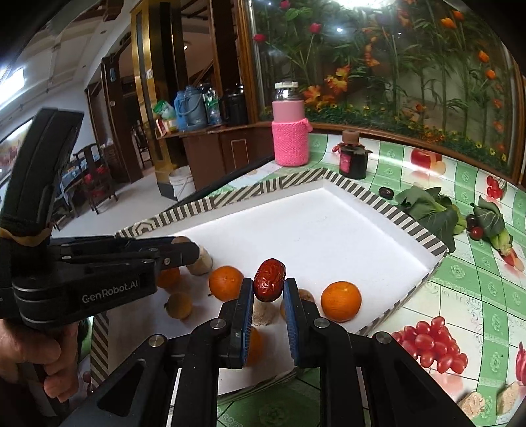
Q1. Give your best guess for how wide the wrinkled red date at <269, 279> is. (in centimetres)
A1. about 2 centimetres

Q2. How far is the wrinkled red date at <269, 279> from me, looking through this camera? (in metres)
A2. about 0.12 metres

